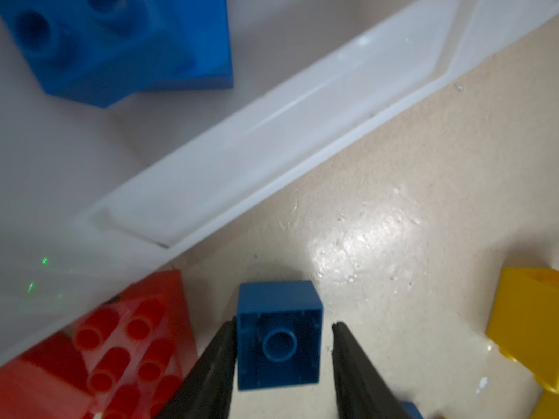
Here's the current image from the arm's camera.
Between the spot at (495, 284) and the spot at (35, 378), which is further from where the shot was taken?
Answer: The spot at (495, 284).
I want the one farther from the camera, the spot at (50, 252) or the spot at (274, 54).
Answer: The spot at (274, 54).
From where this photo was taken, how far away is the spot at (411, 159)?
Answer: 0.105 m.
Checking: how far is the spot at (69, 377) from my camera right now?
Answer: 0.094 m.
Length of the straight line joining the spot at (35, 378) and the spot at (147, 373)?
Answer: 0.042 m.
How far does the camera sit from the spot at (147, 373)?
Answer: 0.089 m.
